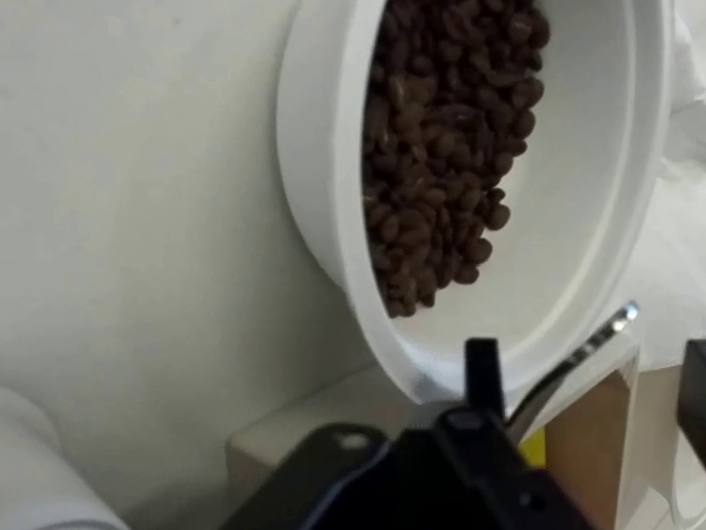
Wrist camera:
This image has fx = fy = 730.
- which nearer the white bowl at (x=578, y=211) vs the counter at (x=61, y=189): the counter
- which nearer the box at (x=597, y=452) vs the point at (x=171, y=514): the point at (x=171, y=514)
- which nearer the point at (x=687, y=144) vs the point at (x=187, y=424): the point at (x=187, y=424)
